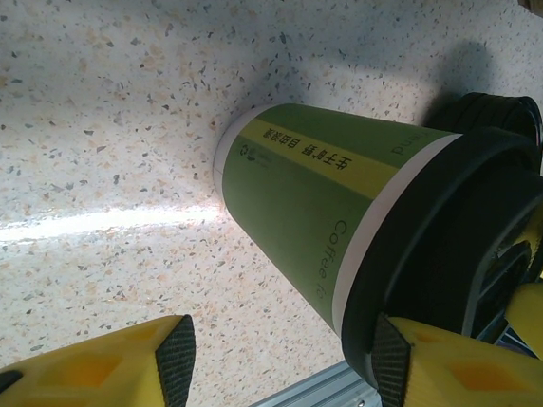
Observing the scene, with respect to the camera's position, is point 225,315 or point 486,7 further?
point 486,7

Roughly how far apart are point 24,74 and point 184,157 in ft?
0.214

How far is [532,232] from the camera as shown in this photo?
107mm

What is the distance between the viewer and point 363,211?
9.8 cm

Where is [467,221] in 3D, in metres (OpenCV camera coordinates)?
(0.047, 0.004, 0.088)

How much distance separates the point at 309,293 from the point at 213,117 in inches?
3.59

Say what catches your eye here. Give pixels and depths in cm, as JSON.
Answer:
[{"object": "cup", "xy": [307, 189], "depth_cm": 11.7}, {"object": "black lid", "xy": [448, 246], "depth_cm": 8.8}]

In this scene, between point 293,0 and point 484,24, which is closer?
point 293,0

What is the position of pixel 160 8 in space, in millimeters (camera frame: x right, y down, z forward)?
(-41, -72, 134)

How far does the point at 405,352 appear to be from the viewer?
7.1 centimetres

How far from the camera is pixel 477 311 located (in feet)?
0.364

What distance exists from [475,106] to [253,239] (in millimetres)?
182

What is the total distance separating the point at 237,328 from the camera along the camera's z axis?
0.773 ft

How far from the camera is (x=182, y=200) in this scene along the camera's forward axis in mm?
174

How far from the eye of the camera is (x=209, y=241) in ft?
0.633

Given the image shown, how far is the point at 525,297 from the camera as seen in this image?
112 mm

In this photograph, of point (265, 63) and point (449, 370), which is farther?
point (265, 63)

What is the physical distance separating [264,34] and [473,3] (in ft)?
0.560
